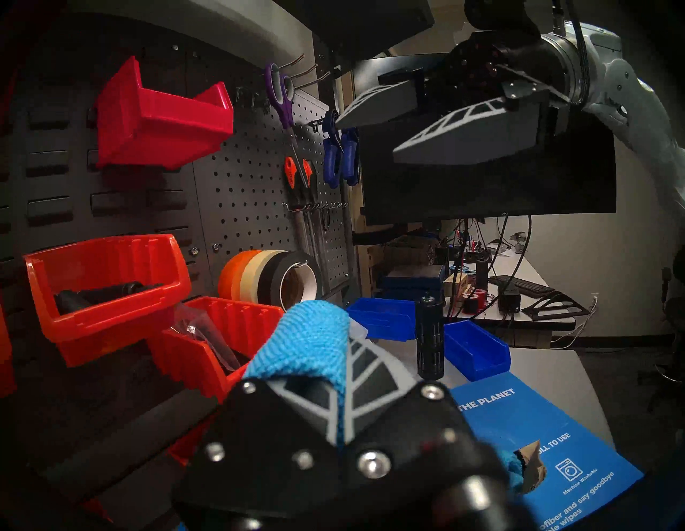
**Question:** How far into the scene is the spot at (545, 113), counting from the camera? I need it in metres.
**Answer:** About 0.120 metres.

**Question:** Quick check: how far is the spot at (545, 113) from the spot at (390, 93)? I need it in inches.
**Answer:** My estimate is 4.8 inches.

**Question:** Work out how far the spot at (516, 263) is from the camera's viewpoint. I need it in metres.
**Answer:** Roughly 1.595 metres from the viewpoint.

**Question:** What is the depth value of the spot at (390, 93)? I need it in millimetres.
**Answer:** Around 200 millimetres.

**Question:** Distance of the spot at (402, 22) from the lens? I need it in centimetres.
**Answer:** Roughly 56.9 centimetres.

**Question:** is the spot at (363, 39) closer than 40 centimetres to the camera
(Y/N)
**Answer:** N

